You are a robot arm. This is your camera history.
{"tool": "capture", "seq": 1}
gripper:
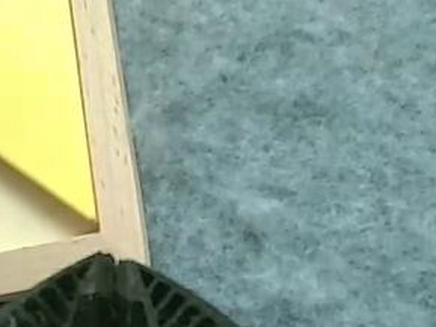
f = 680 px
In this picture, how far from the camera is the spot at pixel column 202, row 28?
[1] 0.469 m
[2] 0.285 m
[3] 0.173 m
[3] 0.173 m
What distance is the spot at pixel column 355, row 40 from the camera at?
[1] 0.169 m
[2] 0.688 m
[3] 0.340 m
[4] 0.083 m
[1] 0.169 m
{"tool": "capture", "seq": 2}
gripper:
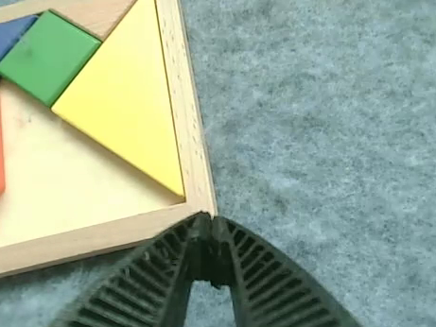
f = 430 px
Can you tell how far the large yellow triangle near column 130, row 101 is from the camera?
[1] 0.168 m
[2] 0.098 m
[1] 0.168 m
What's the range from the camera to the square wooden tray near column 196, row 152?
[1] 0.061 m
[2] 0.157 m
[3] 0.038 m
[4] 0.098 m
[2] 0.157 m
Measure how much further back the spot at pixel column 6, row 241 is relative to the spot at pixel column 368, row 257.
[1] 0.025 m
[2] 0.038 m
[1] 0.025 m
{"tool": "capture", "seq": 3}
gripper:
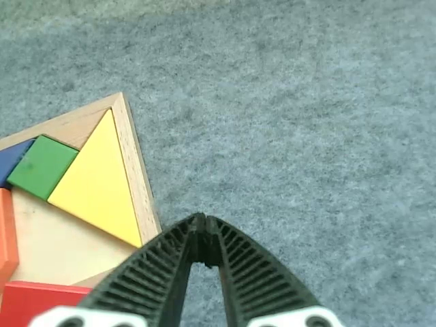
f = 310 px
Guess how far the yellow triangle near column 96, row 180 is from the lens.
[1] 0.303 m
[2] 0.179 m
[2] 0.179 m
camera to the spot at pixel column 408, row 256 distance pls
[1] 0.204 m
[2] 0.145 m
[2] 0.145 m
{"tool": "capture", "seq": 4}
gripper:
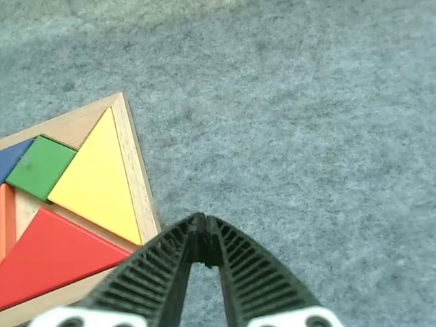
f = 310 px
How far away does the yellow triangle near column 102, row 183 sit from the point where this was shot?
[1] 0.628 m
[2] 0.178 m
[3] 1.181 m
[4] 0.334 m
[2] 0.178 m
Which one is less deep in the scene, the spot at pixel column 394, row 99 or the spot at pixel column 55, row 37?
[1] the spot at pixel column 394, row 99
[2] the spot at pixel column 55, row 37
[1] the spot at pixel column 394, row 99
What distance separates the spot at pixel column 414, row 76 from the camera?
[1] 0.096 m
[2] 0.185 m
[2] 0.185 m
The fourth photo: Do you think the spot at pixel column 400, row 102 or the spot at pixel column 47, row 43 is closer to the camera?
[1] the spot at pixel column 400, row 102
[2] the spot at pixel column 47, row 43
[1] the spot at pixel column 400, row 102
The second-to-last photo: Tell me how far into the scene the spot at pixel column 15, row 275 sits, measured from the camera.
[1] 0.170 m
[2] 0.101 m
[1] 0.170 m
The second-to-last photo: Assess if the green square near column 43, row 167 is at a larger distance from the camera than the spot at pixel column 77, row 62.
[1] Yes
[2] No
[2] No
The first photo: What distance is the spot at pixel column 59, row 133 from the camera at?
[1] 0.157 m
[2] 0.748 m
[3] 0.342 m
[1] 0.157 m
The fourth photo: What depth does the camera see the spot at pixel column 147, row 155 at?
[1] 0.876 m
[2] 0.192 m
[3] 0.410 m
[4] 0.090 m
[2] 0.192 m
